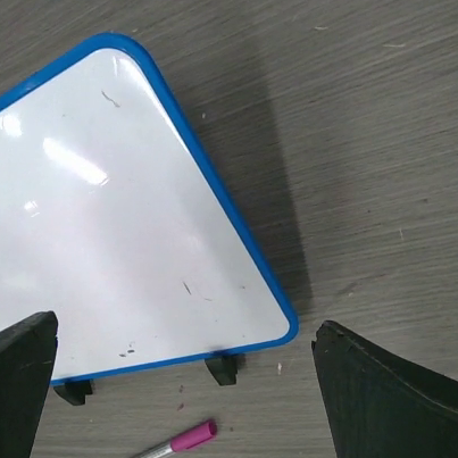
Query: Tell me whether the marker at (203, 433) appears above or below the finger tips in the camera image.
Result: below
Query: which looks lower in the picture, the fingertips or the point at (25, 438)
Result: the point at (25, 438)
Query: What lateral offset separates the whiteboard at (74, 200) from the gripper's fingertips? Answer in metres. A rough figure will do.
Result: left: 0.06 m
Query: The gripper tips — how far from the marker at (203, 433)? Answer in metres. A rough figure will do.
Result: 0.23 m
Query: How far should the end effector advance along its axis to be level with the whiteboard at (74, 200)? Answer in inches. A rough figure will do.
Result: 4 in
